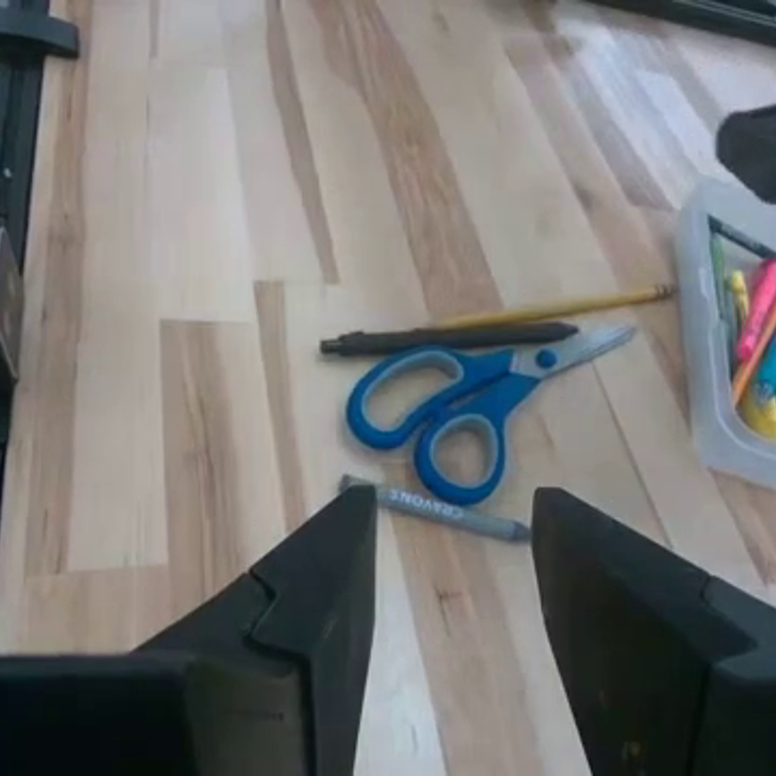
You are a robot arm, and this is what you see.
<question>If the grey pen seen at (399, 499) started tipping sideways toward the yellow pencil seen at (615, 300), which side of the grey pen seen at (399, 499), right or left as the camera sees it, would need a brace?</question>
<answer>right</answer>
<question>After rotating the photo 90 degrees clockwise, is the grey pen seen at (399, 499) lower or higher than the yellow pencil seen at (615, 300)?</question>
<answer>higher</answer>
